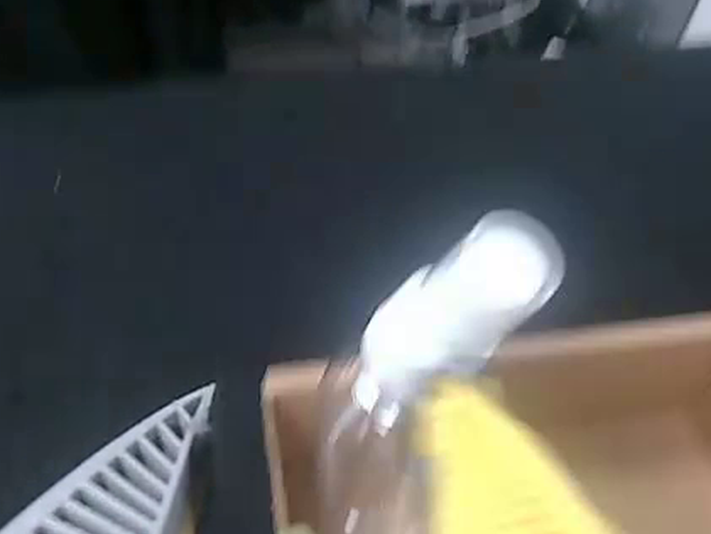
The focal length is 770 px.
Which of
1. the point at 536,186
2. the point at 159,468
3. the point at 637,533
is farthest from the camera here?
the point at 536,186

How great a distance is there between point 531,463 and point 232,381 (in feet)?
0.624

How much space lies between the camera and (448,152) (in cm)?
36.0

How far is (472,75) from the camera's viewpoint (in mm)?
393

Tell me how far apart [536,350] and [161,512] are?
0.162m

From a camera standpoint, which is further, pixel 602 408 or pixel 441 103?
pixel 441 103

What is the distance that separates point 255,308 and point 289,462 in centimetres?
7.0

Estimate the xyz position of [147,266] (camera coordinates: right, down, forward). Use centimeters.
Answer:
(-8.6, 0.0, 31.3)

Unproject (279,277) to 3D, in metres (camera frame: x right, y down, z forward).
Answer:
(-0.031, 0.005, 0.312)

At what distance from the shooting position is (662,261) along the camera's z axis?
12.76 inches

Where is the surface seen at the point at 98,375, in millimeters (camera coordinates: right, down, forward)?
(-96, 41, 281)

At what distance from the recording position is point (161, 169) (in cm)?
34.6

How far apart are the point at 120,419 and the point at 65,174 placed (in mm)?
130

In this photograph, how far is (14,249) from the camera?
315mm

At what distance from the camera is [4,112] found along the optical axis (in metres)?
0.365

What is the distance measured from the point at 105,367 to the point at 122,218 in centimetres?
7.4

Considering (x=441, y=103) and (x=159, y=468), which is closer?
(x=159, y=468)

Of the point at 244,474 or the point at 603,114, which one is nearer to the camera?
the point at 244,474

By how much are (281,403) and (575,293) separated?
137mm

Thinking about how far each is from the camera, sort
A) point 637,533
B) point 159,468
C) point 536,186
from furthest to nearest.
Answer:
point 536,186 > point 637,533 > point 159,468

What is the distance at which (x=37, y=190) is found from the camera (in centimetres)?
33.6

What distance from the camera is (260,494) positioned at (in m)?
0.257

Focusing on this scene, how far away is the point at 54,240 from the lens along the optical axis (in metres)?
0.318
